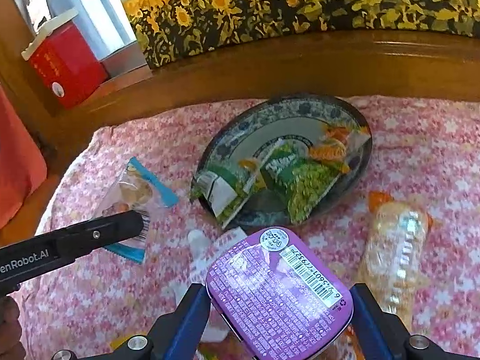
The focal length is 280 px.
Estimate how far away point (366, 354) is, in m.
0.088
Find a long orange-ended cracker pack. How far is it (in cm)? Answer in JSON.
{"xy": [398, 242], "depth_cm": 16.5}
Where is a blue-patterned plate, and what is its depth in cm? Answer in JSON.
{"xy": [235, 135], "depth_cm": 30.4}
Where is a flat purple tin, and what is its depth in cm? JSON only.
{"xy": [280, 296], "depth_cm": 10.5}
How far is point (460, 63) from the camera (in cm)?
19.7
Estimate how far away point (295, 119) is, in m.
0.292
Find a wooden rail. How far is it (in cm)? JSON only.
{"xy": [413, 59], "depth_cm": 21.6}
